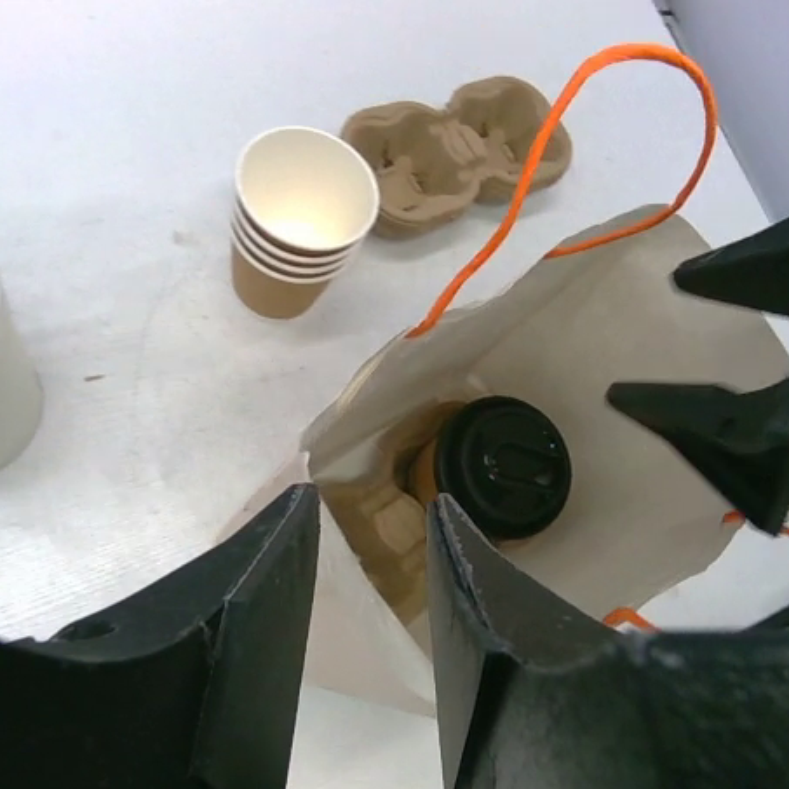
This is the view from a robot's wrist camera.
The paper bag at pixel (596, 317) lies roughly 259 millimeters from the fingertips.
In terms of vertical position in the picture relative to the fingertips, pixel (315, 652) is further down.
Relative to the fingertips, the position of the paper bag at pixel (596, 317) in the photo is higher.
